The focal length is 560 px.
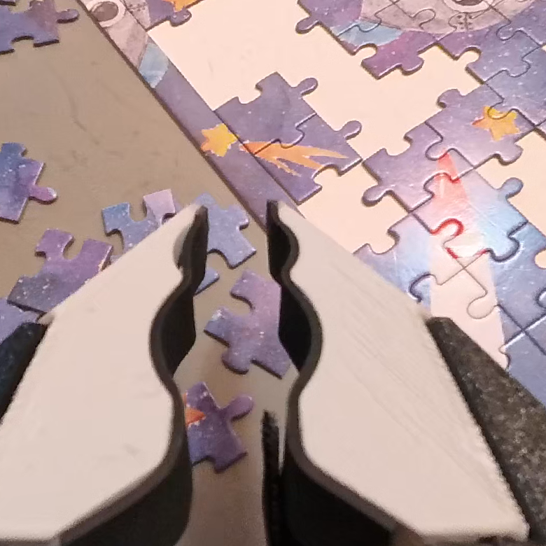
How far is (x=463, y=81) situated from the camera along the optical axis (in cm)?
23.1

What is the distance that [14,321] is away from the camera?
191mm

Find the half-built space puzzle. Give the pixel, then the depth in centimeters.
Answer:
[482, 118], 22.2 centimeters

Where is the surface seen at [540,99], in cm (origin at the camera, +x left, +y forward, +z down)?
(-10.4, 22.5, -6.8)

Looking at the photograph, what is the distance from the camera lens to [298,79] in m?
0.23

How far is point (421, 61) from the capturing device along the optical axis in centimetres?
23.4

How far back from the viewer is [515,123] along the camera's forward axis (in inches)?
8.71

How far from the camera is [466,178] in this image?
0.21m

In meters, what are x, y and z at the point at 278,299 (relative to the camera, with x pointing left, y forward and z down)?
(-0.002, 0.194, 0.009)

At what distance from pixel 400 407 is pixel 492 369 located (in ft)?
0.06

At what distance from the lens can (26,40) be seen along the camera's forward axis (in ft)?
0.80

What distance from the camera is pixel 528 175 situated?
214mm
